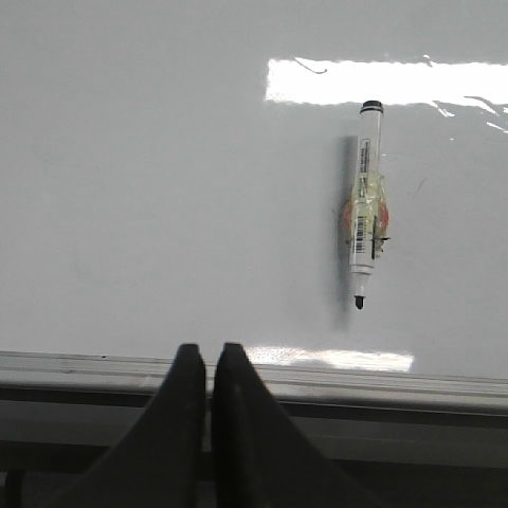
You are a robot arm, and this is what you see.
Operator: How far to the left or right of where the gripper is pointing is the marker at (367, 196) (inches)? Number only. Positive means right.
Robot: 4.0
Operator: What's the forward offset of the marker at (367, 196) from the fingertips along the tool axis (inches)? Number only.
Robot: 8.5
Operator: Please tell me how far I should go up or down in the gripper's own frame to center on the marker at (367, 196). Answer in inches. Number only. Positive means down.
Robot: 0.9
